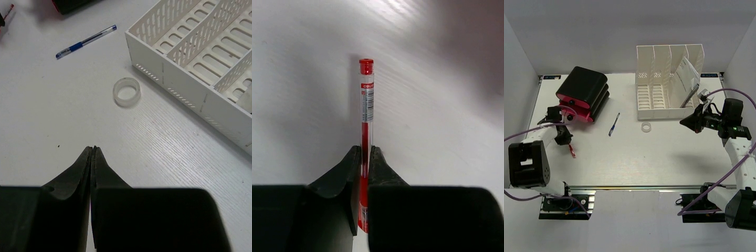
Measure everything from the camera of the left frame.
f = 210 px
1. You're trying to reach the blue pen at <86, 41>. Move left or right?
Left.
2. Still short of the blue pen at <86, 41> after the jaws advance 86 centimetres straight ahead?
Nope.
